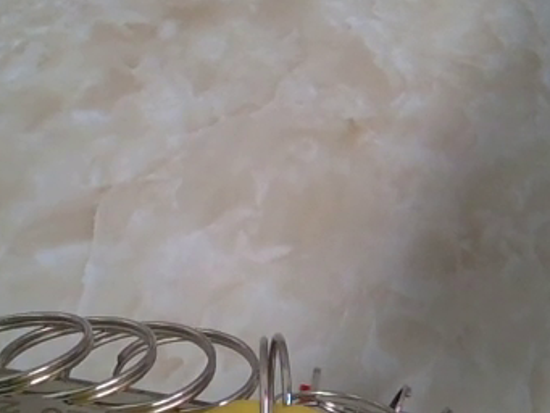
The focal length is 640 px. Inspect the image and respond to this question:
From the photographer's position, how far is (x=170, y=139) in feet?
1.067

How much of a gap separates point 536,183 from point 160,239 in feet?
0.596

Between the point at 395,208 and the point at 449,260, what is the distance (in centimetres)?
3.5

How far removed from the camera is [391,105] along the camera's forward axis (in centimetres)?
34.0

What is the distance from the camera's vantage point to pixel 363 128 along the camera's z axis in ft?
1.083

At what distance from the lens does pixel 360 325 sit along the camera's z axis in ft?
0.869

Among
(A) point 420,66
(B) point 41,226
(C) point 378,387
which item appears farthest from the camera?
(A) point 420,66

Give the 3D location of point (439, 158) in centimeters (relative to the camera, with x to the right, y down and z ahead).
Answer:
(8.2, -2.4, 31.8)

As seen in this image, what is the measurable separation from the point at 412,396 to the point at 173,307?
10.3 centimetres

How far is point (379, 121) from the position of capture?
0.332 metres

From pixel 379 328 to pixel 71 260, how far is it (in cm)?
13.8

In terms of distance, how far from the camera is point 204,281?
277 mm

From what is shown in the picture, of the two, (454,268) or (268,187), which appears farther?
(268,187)

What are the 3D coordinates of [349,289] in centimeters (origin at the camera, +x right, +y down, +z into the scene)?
(3.2, 3.6, 27.4)

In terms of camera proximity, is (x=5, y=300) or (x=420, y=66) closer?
(x=5, y=300)

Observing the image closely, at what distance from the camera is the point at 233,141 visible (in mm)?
325

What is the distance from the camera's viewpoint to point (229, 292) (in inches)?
10.77
